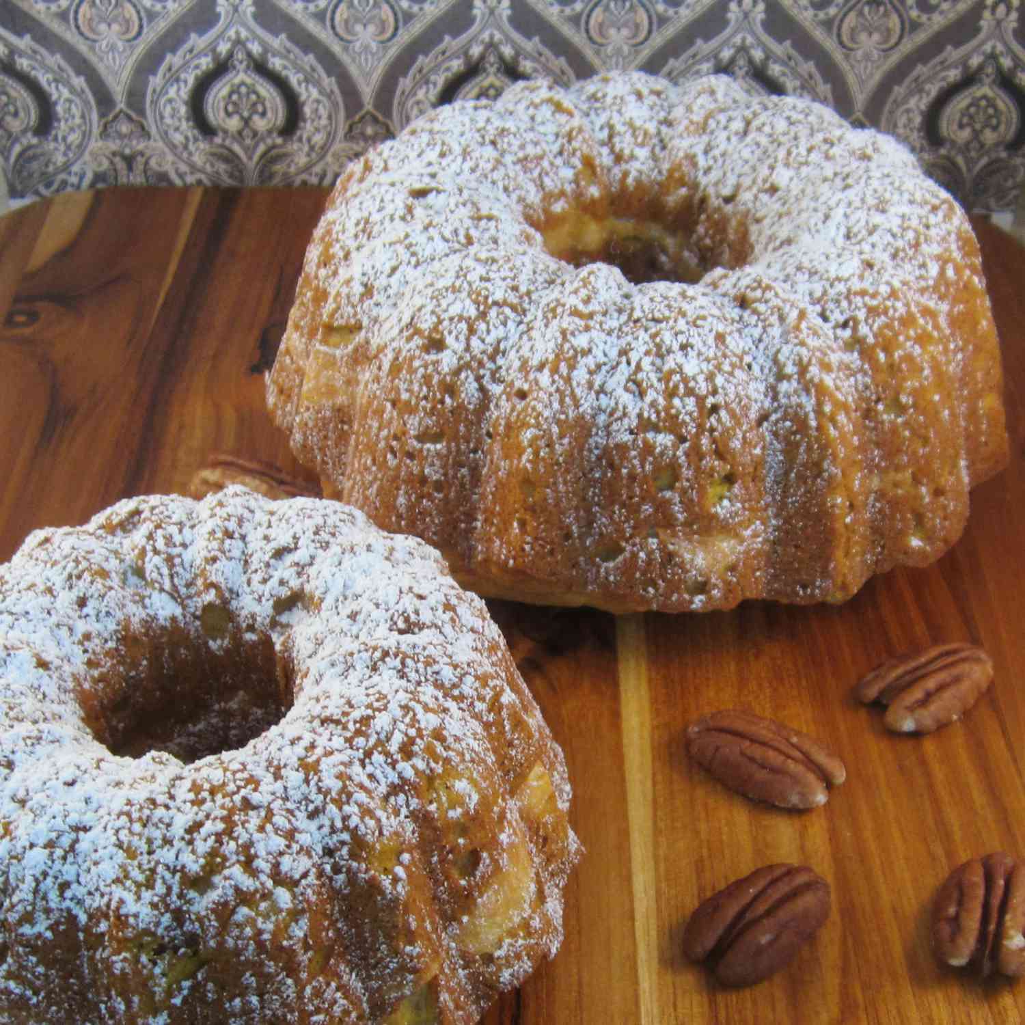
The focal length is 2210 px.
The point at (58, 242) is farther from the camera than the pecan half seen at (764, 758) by 0.151m.
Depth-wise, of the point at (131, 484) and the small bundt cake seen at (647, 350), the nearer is the small bundt cake seen at (647, 350).
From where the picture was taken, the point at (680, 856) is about 0.461m away.
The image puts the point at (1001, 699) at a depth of 0.494m.
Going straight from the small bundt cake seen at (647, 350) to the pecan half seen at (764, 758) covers 0.091m.
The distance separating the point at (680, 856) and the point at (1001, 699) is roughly 0.086m.
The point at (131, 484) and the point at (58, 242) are 0.108m apart.
